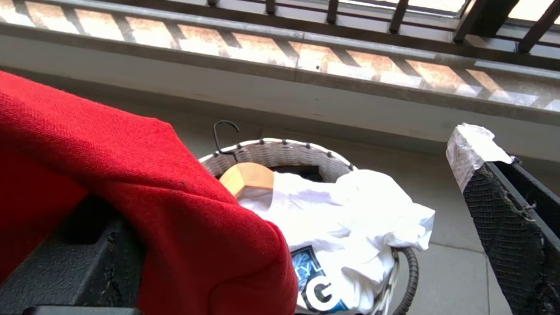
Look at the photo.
### How far from the camera would you say the white garment at x=354, y=224 is? I need it in mm.
The distance between the lens and the white garment at x=354, y=224 is 536 millimetres.

### Need the closer of point x=309, y=208 and point x=474, y=94 to the camera.
The nearer to the camera, of point x=309, y=208 and point x=474, y=94, is point x=309, y=208.

### Checking: how far is point x=401, y=196 from my camera right now? I need it in mm.
Measured from the camera, point x=401, y=196 is 542 millimetres away.

### How far does point x=315, y=207 lie from the point of view of this shot? I need it in mm.
Relative to the camera, point x=315, y=207 sits at a depth of 561 millimetres.

### Quick one: point x=33, y=5 nearer the lens than point x=376, y=285? Answer yes or no.
No

### If I drew a straight line from the white garment at x=354, y=224 to point x=474, y=94, how long would it be? I need it in mm.
Point x=474, y=94 lies at a distance from the white garment at x=354, y=224 of about 425 millimetres.

### From this vantage point, how far off is point x=92, y=73? I need it in mm.
Point x=92, y=73 appears at a camera distance of 965 millimetres.

### How far do you reckon point x=401, y=196 is from point x=309, y=208? I need it in mm.
The straight-line distance between point x=401, y=196 and point x=309, y=208 is 140 millimetres.

